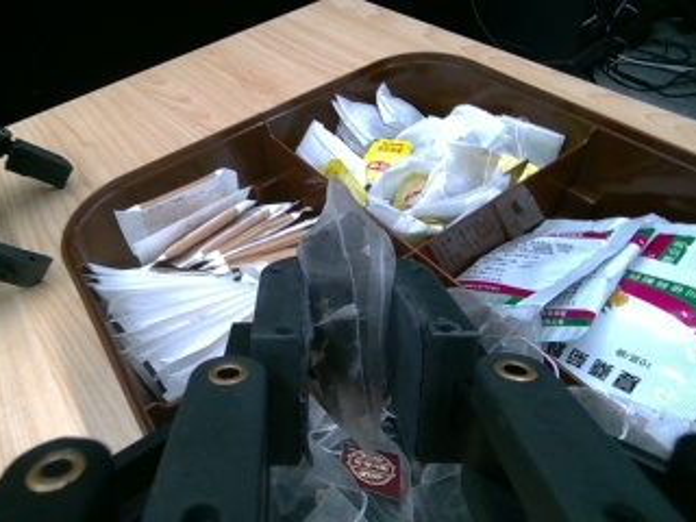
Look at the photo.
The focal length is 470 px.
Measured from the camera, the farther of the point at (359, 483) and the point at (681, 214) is the point at (681, 214).
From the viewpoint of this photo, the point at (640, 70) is 65 inches away.
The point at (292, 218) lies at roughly 10 inches from the camera.
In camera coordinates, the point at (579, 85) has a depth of 15 inches.
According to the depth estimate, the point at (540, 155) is 11 inches from the camera.
